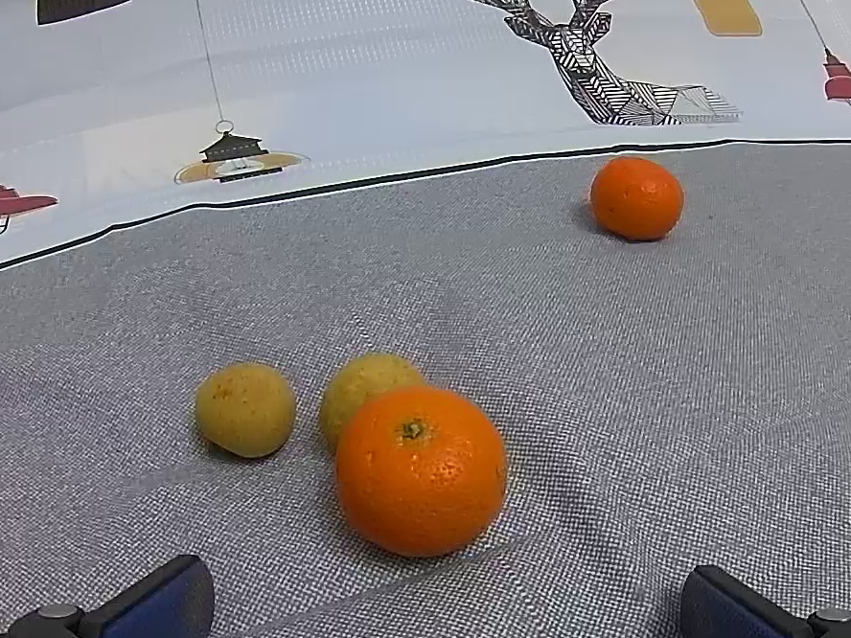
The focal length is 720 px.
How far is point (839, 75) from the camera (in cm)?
48.0
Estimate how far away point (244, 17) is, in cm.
36.2
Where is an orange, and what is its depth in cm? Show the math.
Position in the image: (421, 472)
Opposite edges: (335, 471), (506, 471)
Apparent size = 506 - 335 = 171 px
Physical size ≈ 3.6 cm
Distance from the camera = focal length · physical size / apparent size = 720 · 3.6 / 171 = 15.2 cm
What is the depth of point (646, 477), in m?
0.173
